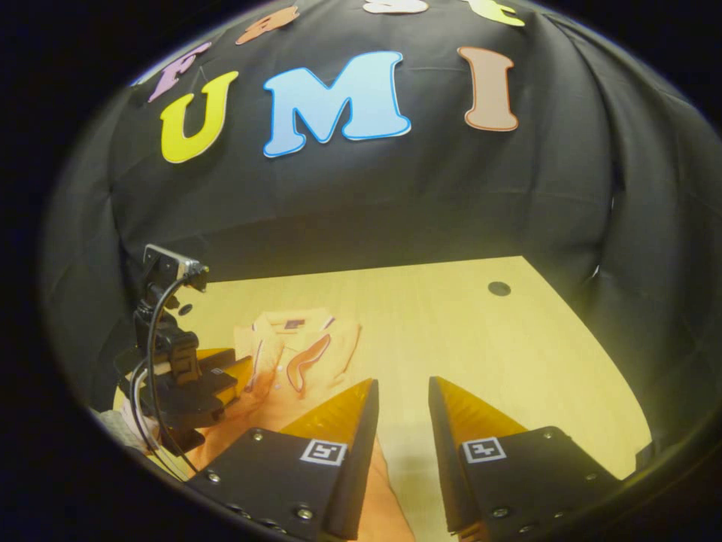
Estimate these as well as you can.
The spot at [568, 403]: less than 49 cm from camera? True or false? true
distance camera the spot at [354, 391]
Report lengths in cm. 12.8 cm
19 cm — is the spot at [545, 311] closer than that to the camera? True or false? false
